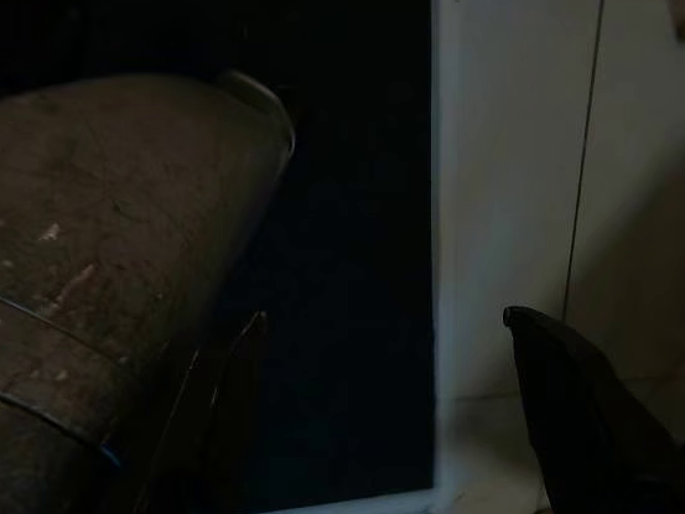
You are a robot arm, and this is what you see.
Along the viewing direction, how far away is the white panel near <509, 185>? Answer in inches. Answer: 30.9 inches
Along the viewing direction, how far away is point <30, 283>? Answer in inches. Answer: 3.3 inches
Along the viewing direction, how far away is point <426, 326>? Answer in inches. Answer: 32.5 inches
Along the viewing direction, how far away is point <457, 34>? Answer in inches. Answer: 27.4 inches
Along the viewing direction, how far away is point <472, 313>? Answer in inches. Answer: 33.1 inches
